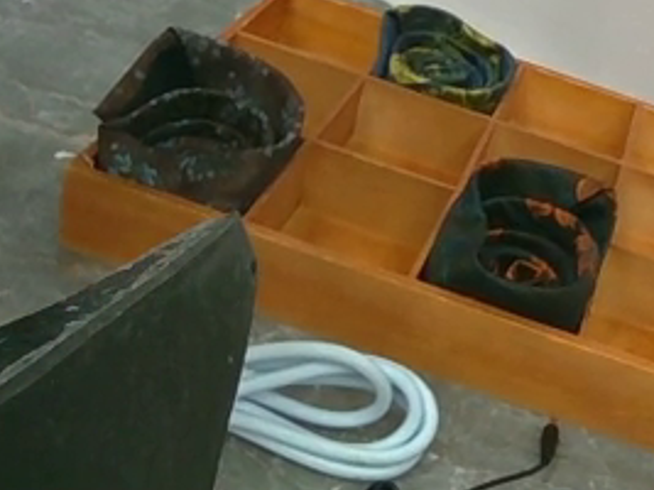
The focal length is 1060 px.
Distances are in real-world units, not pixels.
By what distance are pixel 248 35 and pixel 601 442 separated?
1.066 feet

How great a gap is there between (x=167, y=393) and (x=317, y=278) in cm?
39.0

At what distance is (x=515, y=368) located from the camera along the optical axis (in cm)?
50.6

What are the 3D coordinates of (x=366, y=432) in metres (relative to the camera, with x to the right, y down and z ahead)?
(0.020, 0.082, 0.491)

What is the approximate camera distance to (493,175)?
0.541 metres

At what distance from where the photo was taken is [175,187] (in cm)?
53.4

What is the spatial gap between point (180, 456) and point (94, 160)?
424 mm

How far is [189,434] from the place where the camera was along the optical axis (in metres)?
0.134

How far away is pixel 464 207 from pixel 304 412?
0.411 feet

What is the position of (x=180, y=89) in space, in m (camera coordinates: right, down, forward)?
(-0.072, -0.081, 0.568)

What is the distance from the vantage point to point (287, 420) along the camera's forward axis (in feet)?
1.591

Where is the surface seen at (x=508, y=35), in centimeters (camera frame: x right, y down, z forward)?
(14.0, -16.2, 80.3)

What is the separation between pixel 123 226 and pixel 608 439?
0.834 feet

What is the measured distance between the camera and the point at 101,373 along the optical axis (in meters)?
0.110

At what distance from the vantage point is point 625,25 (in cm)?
73.0

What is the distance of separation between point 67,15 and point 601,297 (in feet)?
1.323

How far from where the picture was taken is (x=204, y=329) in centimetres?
13.8

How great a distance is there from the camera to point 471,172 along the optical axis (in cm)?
58.8
